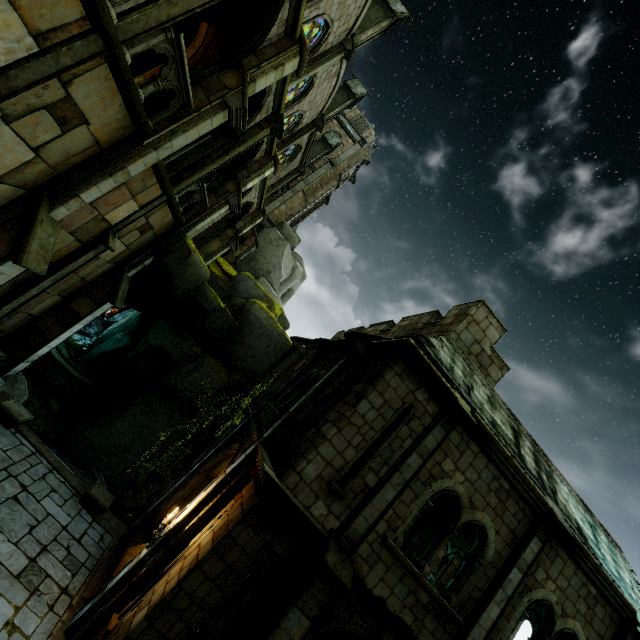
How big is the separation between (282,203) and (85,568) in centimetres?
2880

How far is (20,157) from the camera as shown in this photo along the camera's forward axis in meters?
6.60

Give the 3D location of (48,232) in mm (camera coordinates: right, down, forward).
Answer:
(-6635, -2138, 7820)

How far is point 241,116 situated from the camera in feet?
30.3

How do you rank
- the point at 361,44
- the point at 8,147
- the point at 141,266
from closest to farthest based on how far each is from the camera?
the point at 8,147, the point at 141,266, the point at 361,44

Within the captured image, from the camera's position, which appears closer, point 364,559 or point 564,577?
point 364,559

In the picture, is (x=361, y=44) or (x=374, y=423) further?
(x=361, y=44)

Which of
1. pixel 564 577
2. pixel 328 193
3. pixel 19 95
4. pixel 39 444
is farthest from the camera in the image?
pixel 328 193

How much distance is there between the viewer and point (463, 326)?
991 centimetres

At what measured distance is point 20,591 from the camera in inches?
273

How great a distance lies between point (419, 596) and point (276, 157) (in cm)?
1679

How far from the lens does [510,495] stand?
7.95 meters

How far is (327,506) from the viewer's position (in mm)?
6852

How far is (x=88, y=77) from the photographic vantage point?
623 cm

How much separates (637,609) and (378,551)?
767 centimetres

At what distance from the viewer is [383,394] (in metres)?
7.46

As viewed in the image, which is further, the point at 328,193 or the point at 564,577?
the point at 328,193

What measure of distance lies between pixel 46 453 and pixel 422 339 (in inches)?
496

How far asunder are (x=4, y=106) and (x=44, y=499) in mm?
9955

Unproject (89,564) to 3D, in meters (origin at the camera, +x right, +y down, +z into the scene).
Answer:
(-6.41, 6.80, 8.90)

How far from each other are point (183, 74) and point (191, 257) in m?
7.57

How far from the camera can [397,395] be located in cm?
755

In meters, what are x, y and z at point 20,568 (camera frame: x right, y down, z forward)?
(-6.82, 5.66, 7.29)
